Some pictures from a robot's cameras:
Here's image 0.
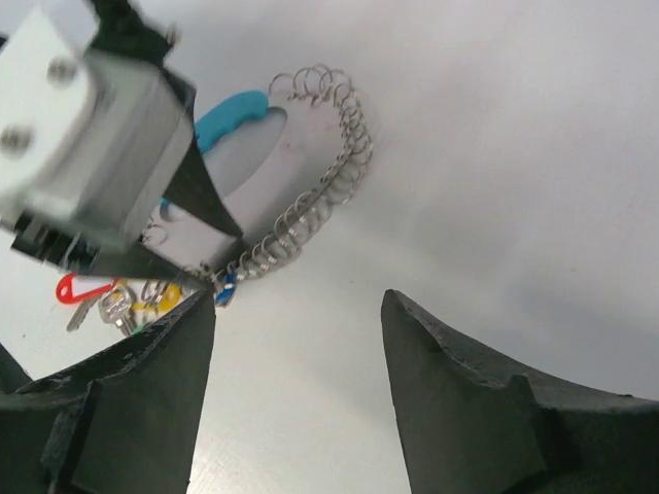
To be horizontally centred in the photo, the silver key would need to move right.
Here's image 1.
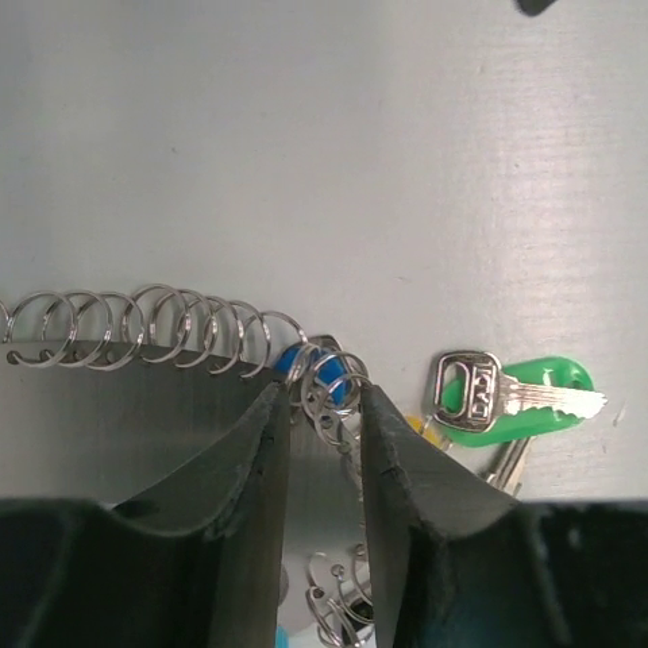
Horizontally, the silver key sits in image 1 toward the right.
